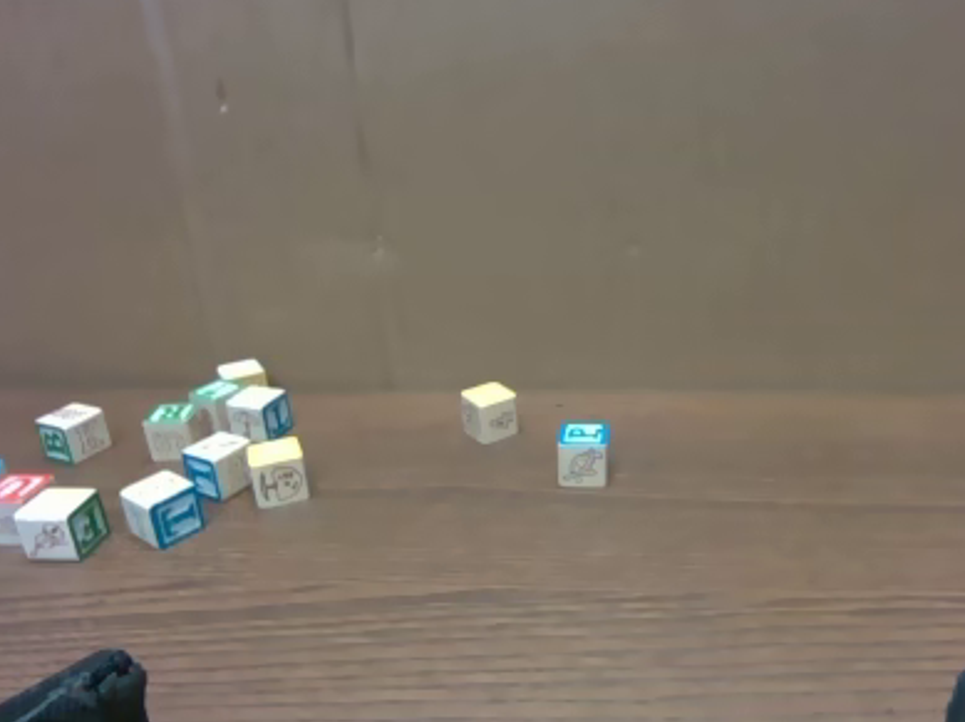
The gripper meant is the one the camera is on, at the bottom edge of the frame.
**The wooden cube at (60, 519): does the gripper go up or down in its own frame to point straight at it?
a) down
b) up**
a

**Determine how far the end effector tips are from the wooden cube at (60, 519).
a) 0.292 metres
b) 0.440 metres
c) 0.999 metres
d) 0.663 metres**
b

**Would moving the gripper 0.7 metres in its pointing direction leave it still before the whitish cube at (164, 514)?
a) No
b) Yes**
a

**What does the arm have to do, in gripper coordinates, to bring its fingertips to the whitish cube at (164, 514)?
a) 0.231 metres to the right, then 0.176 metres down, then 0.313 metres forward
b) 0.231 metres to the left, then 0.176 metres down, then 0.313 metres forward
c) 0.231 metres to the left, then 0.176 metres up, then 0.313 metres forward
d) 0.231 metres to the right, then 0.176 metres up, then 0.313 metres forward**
b

